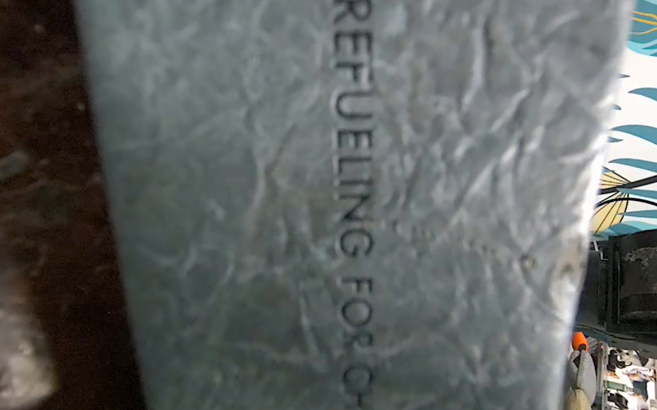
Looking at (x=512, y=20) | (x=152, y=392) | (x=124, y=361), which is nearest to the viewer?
(x=512, y=20)

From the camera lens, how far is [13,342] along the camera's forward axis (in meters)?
0.07

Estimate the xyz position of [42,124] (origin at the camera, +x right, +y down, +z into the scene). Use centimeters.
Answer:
(-4.9, -1.3, 7.4)

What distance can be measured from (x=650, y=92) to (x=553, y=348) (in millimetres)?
649

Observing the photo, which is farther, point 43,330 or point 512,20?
point 43,330

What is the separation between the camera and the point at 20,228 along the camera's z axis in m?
0.07

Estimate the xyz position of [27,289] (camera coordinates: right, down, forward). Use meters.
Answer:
(-0.050, 0.013, 0.075)

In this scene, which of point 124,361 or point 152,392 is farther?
point 124,361

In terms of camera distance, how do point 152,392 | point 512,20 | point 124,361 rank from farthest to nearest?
point 124,361, point 152,392, point 512,20

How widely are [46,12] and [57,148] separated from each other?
0.072ft

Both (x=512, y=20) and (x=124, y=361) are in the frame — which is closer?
(x=512, y=20)

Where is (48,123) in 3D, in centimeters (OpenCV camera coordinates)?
(-4.8, -1.4, 7.4)

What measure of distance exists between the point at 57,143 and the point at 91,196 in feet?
0.04

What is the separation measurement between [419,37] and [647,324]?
374 millimetres

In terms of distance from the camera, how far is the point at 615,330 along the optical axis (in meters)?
0.34

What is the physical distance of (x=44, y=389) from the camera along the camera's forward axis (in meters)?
0.08

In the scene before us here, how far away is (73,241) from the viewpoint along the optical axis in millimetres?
80

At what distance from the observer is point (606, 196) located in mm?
665

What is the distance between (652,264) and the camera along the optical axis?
32.0 cm

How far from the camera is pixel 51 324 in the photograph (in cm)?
7.9

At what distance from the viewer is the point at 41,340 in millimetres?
78

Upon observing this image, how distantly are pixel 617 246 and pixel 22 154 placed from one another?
42.5cm
